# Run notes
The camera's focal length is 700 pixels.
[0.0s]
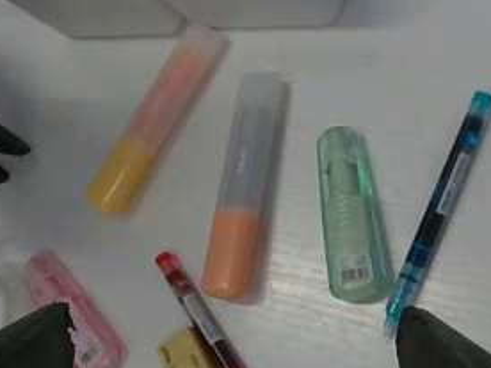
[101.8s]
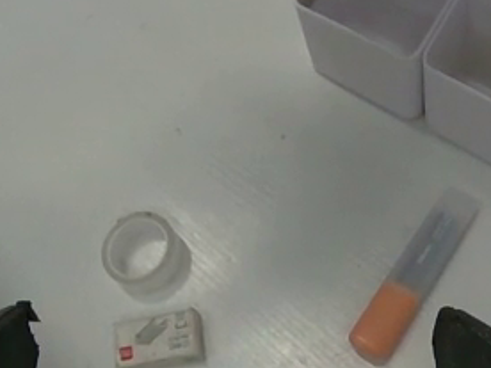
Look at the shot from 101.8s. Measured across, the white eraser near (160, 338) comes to 32 mm.
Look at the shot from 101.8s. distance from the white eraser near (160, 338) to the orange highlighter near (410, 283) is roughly 155 mm
